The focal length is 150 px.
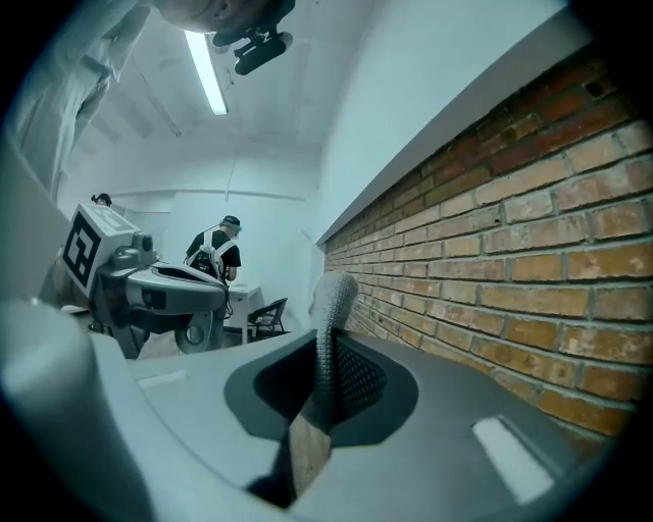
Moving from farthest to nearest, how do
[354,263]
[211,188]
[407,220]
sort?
[211,188], [354,263], [407,220]

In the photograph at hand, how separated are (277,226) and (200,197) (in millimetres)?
1445

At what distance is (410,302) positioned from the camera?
0.50m

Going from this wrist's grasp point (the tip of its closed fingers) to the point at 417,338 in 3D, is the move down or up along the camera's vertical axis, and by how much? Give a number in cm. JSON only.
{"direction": "down", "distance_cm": 22.2}

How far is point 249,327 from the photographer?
6.689 feet

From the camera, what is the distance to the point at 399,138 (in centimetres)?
38.2

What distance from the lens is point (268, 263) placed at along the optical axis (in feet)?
7.08

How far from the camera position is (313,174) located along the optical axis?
7.776 ft

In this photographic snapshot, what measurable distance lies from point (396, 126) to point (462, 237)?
398mm

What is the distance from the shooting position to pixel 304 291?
7.280ft

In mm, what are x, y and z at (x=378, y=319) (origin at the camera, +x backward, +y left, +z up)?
(-690, -251, -307)

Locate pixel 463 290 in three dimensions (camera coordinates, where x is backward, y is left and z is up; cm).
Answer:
(-30.9, -34.8, -8.7)

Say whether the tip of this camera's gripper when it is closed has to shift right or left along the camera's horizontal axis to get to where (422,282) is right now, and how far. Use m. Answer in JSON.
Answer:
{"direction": "right", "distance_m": 0.326}

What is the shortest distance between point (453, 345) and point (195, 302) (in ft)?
1.74

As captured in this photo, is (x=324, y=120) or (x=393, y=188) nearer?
(x=393, y=188)

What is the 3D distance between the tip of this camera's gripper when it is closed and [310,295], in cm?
213.1

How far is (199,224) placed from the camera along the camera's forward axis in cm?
201.3

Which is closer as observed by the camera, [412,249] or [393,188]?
[412,249]

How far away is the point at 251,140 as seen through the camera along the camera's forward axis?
2.23 meters

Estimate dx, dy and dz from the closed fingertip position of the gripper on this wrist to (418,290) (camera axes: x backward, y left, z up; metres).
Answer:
(-0.361, -0.320, -0.062)

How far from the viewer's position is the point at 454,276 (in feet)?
1.12

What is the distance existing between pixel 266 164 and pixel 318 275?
1994 mm

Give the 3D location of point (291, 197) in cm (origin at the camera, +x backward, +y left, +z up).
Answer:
(-227.8, 53.4, 90.9)

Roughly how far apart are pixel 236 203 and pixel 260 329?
196.5 cm

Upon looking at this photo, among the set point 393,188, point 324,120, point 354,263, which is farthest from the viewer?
point 324,120

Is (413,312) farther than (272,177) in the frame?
No

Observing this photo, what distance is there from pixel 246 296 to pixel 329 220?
4.026 feet
